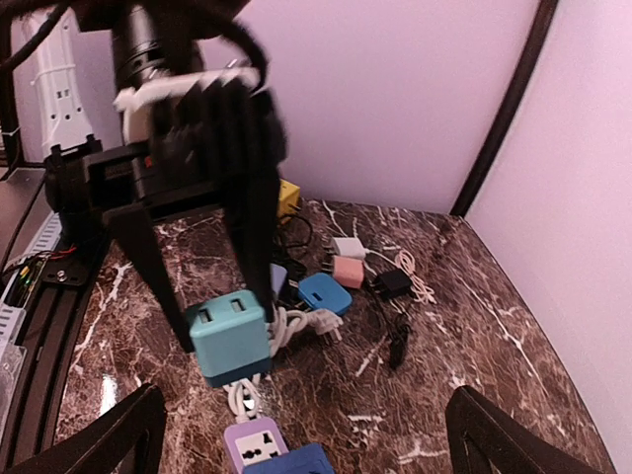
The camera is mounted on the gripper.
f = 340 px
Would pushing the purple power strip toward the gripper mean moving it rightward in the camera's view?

yes

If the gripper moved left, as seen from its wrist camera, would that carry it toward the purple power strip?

yes

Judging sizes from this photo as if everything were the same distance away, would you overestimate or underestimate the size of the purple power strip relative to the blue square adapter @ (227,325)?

underestimate

